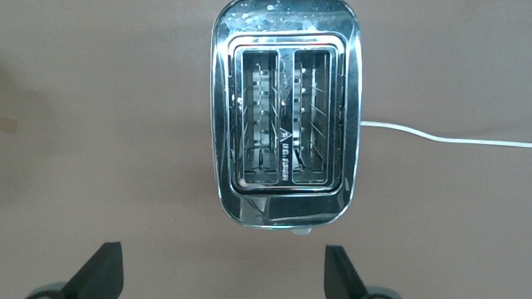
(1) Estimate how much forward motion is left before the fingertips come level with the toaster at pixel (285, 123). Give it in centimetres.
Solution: Something like 20.5cm.
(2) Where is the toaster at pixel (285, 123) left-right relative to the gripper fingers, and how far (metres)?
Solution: Close to 0.050m to the right.
